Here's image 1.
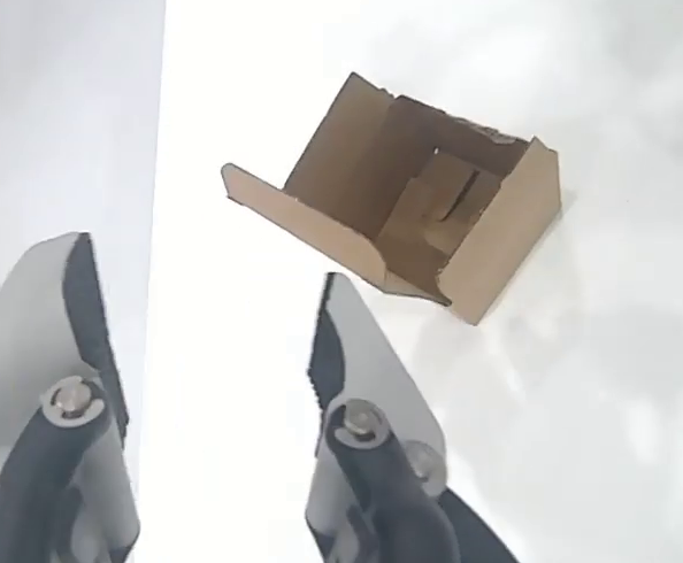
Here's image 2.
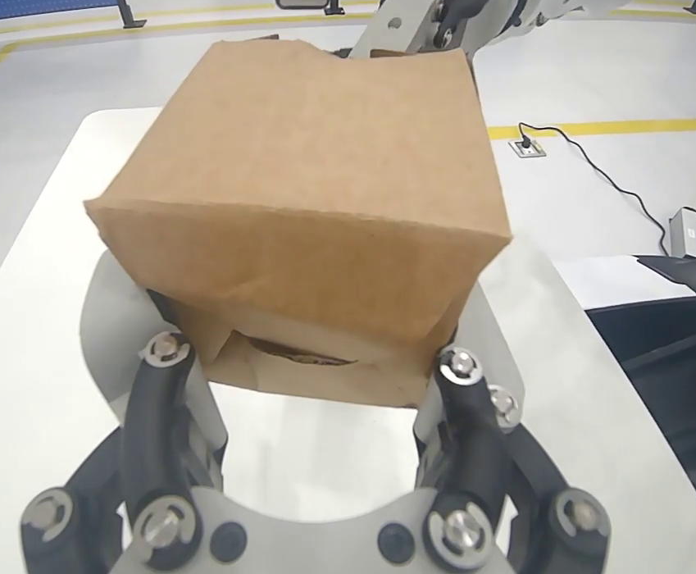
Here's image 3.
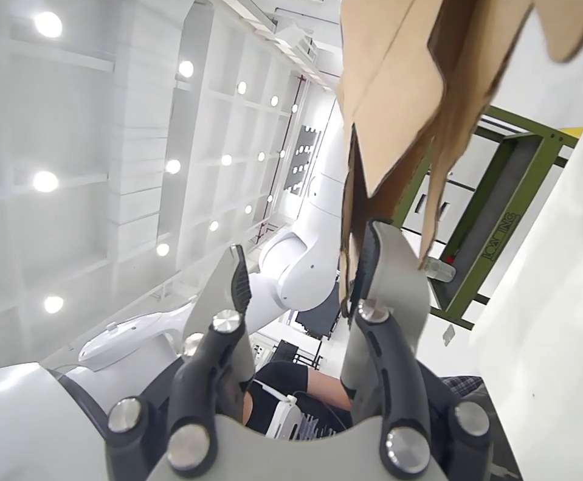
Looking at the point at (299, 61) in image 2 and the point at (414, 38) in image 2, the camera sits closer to the point at (299, 61) in image 2.
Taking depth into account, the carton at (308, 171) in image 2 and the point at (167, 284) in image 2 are 39 mm apart.
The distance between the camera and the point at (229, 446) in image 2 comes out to 297 mm.
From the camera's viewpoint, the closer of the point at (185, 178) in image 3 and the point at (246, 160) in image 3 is the point at (185, 178) in image 3.
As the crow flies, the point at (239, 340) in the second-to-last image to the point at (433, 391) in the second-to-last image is 49 mm.
